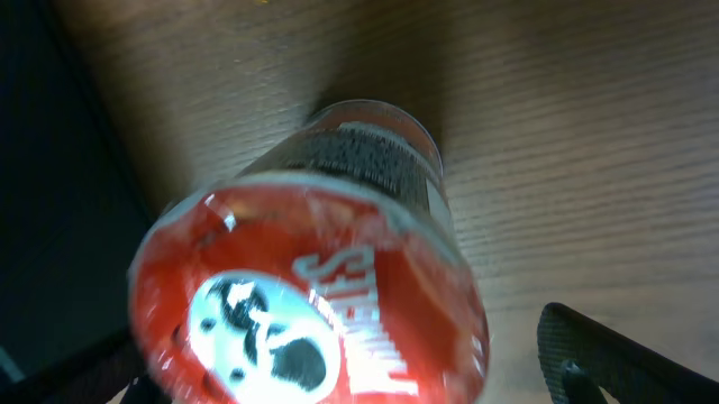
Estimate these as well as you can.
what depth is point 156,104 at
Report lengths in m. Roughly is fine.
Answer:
0.16 m
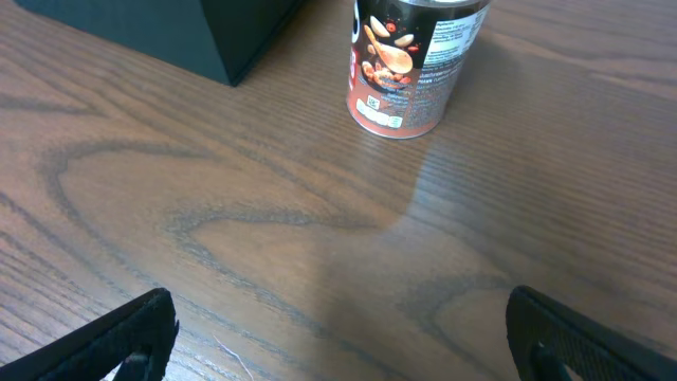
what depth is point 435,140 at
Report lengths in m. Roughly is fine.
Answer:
0.22 m
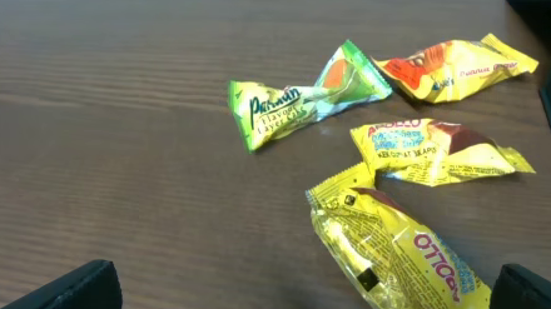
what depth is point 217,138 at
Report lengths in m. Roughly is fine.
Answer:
0.32 m
